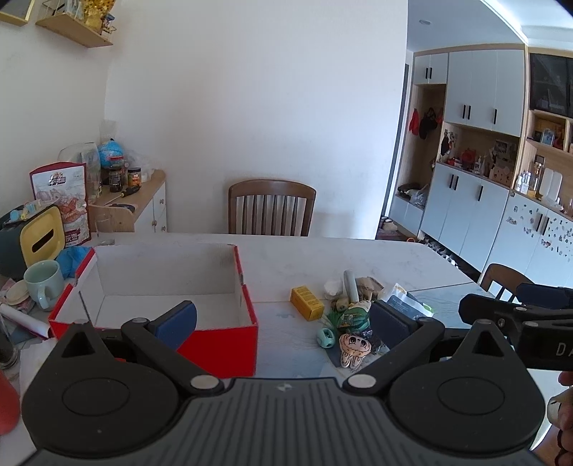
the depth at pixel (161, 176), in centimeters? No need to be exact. ~121 centimeters
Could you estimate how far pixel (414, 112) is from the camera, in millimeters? ~2781 millimeters
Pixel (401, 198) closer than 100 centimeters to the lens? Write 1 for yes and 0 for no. 0
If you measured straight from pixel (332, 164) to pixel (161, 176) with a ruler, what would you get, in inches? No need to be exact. ~36 inches
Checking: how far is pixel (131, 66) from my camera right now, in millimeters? ~958 millimeters
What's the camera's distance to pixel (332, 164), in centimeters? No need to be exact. ~144 centimeters
